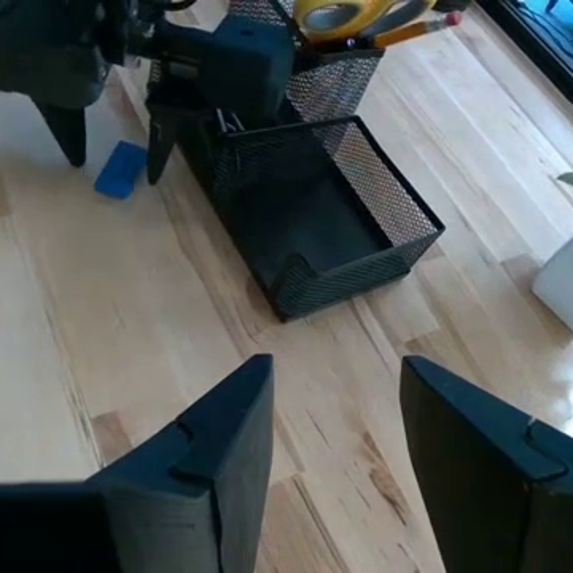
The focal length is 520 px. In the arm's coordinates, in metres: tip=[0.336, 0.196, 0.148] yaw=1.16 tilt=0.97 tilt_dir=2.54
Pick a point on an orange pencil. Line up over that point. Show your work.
Orange pencil: pixel (414, 27)
Spot straight below the gripper: (220, 511)
Offset right in the image ≈ 0.068 m
Offset up in the image ≈ 0.232 m
Image right, in the arm's axes = (cos(yaw), sin(yaw)) = (cos(1.16), sin(1.16)) = (0.399, 0.917)
Image up, in the arm's axes = (-sin(yaw), cos(yaw)) = (-0.917, 0.399)
Move = offset right × image right + offset up × image up = 0.068 × (0.399, 0.917) + 0.232 × (-0.917, 0.399) = (-0.186, 0.155) m
Target = tip + move = (0.336, 0.196) + (-0.186, 0.155) = (0.150, 0.351) m
Length of the move = √((-0.186)² + 0.155²) = 0.242 m
Already lined up (within 0.02 m)? 0.242 ≥ 0.02, so no
